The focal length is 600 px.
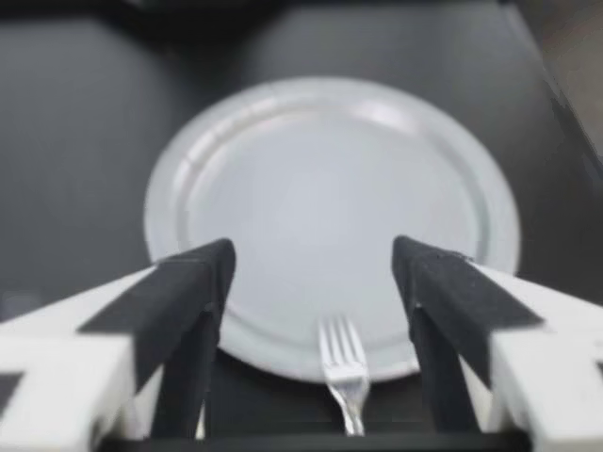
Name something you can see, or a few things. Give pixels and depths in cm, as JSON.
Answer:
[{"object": "fork", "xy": [341, 371], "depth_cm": 35.7}, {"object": "plate", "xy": [329, 187], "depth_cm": 45.4}]

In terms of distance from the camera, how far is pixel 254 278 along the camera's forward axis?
15.97 inches

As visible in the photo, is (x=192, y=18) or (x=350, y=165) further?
(x=192, y=18)

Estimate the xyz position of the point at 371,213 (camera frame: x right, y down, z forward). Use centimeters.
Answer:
(3.7, -0.7, 44.1)

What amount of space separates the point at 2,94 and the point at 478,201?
403mm

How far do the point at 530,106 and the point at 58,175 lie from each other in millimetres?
391

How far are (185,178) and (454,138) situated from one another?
0.695ft

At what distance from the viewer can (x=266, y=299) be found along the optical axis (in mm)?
396

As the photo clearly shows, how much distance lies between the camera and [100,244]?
423 millimetres

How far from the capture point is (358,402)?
35.3 centimetres

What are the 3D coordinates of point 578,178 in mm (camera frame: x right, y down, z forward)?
(203, -35, 471)

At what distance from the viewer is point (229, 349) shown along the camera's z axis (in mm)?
362

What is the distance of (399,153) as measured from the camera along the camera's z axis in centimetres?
47.7

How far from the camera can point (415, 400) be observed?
360 millimetres

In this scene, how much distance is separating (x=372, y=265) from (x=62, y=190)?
0.780 ft

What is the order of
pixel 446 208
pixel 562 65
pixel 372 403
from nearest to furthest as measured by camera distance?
pixel 372 403, pixel 446 208, pixel 562 65

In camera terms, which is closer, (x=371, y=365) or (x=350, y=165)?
(x=371, y=365)

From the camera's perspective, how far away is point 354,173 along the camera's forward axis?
463 millimetres
